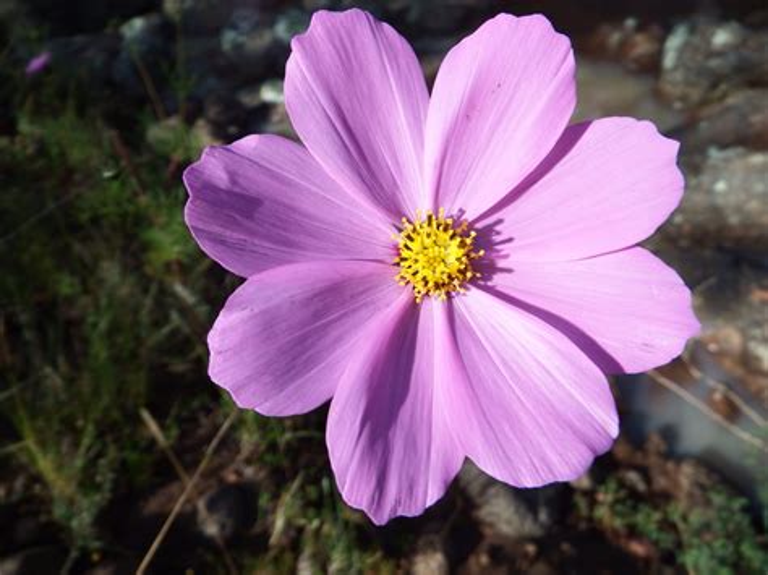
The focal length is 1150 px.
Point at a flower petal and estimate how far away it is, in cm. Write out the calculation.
Pixel: (396, 415)
Opposite edges: (379, 523), (412, 297)
Size in the image = sqrt((412 - 379)^2 + (523 - 297)^2) = 228 px
Real size ≈ 3.1 cm
Distance from the camera = focal length * real size / size in the image = 1150 * 3.1 / 228 = 15.6 cm
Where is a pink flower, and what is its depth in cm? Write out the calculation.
Pixel: (443, 277)
Opposite edges: (287, 107), (613, 418)
Size in the image = sqrt((613 - 287)^2 + (418 - 107)^2) = 451 px
Real size ≈ 6.3 cm
Distance from the camera = focal length * real size / size in the image = 1150 * 6.3 / 451 = 16.1 cm
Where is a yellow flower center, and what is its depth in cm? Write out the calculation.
Pixel: (436, 255)
Opposite edges: (426, 212), (444, 300)
Size in the image = sqrt((444 - 426)^2 + (300 - 212)^2) = 90 px
Real size ≈ 1.3 cm
Distance from the camera = focal length * real size / size in the image = 1150 * 1.3 / 90 = 16.6 cm
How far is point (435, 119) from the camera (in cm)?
16.5
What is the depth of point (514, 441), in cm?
15.4
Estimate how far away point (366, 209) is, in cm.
16.7
